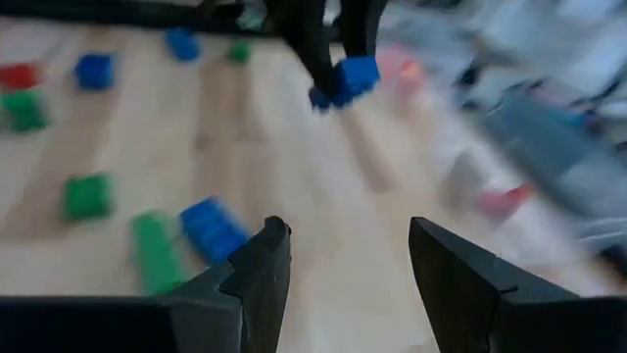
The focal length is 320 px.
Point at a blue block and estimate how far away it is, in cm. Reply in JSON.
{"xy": [217, 235], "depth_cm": 24.3}
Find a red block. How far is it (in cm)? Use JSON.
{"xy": [18, 74], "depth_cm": 35.1}
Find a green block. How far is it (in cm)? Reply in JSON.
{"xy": [151, 225], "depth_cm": 22.8}
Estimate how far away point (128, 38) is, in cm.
48.4
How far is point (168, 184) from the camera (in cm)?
29.6
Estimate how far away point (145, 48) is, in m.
0.472
